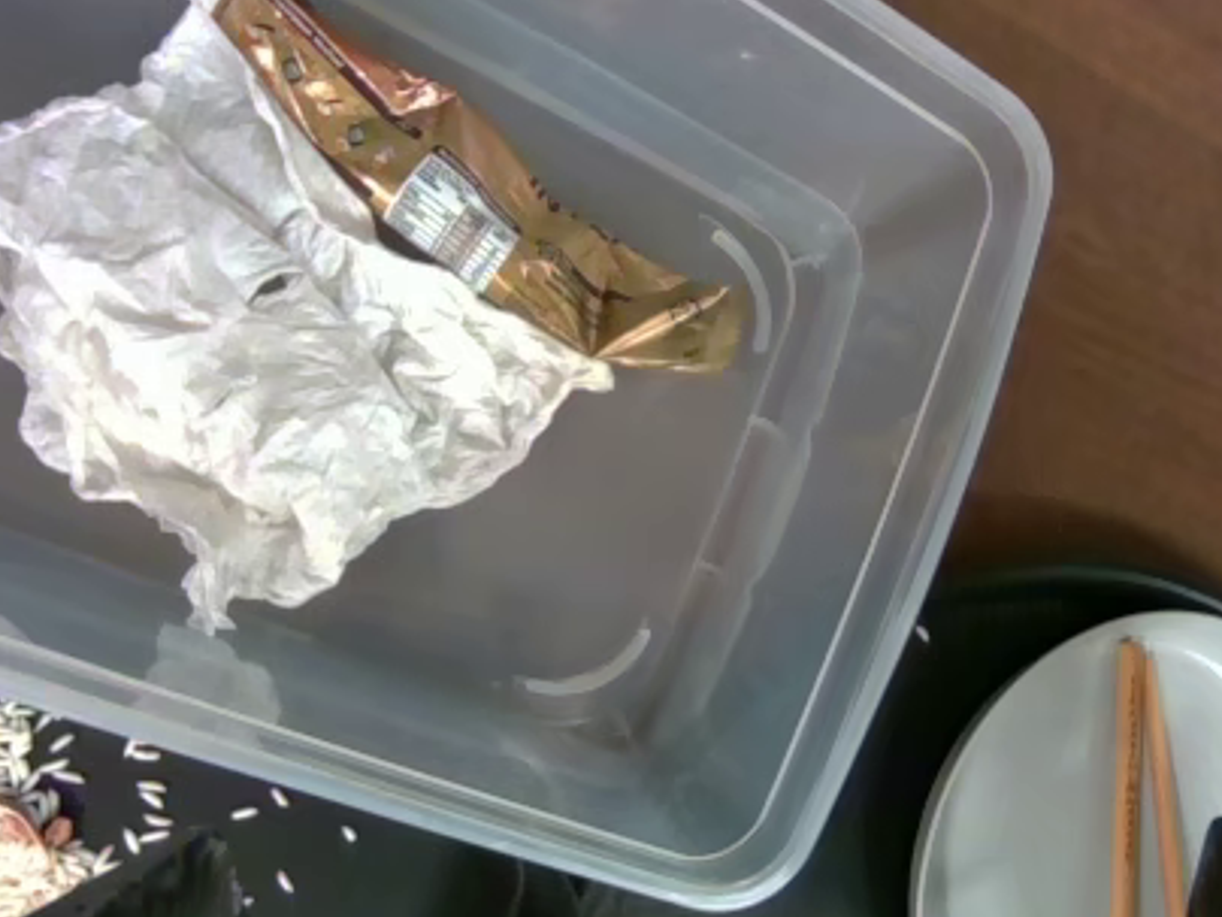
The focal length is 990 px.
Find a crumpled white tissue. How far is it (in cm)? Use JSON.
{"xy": [255, 331], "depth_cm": 22.7}
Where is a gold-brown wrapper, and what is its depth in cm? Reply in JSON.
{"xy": [485, 207], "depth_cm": 24.9}
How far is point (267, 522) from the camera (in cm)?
23.5
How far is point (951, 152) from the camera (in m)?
0.230
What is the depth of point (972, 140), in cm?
22.3
